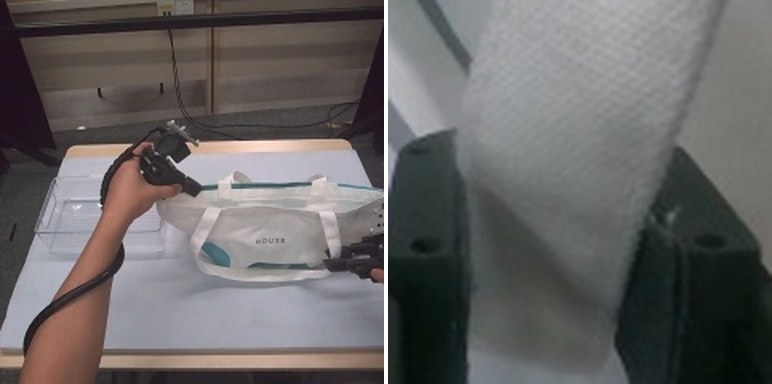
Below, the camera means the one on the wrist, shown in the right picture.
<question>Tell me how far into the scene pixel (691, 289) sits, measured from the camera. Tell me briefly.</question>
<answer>8.0 centimetres or so.</answer>
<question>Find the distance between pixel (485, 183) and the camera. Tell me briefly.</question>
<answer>Depth: 9.3 centimetres.</answer>
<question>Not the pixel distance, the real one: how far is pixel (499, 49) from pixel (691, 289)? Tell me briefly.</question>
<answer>Looks like 3.4 centimetres.</answer>
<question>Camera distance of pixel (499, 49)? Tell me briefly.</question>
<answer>8.5 centimetres.</answer>
